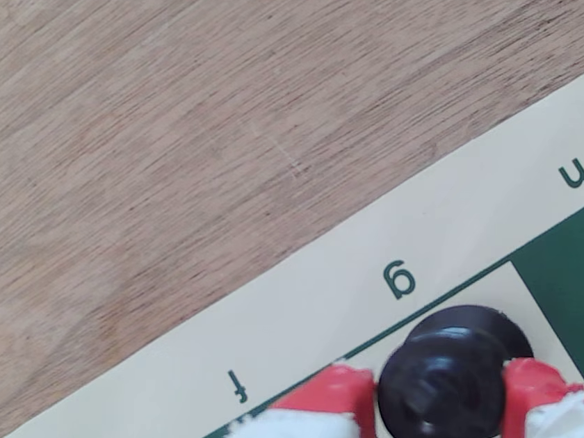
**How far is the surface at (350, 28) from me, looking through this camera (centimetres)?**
16.8 centimetres

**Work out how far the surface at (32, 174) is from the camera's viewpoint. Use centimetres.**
18.2 centimetres

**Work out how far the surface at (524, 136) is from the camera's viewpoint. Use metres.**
0.154 metres

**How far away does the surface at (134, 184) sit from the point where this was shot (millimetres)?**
175 millimetres

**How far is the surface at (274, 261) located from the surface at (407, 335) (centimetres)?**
3.3 centimetres

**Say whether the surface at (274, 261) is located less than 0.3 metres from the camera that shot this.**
yes

